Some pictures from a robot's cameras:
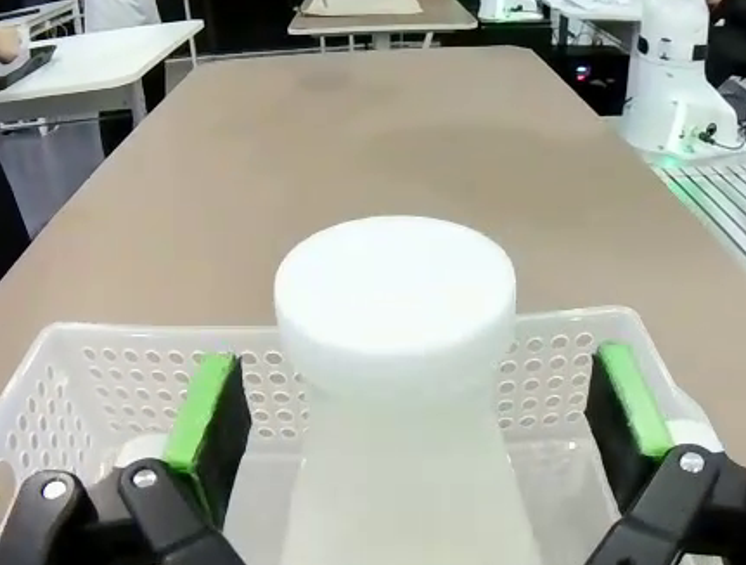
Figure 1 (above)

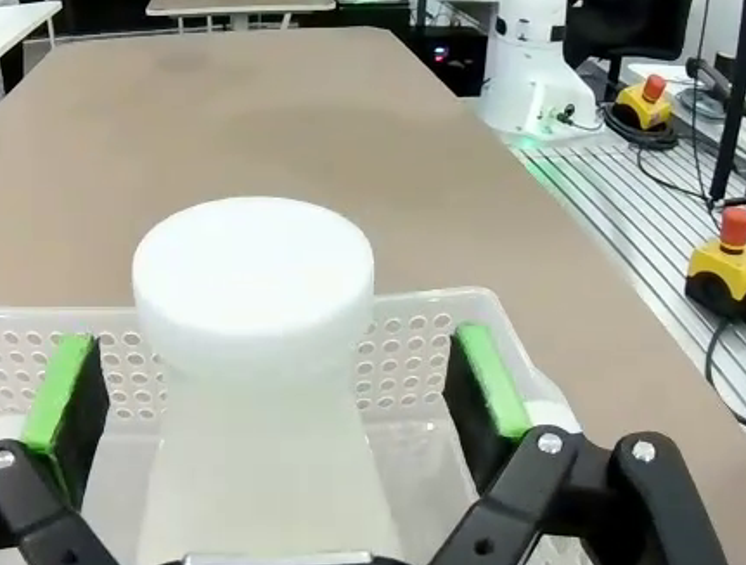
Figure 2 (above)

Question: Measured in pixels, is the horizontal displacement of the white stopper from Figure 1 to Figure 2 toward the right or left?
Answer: left

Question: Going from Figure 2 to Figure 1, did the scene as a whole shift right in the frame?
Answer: yes

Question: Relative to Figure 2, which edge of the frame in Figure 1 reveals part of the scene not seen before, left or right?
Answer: left

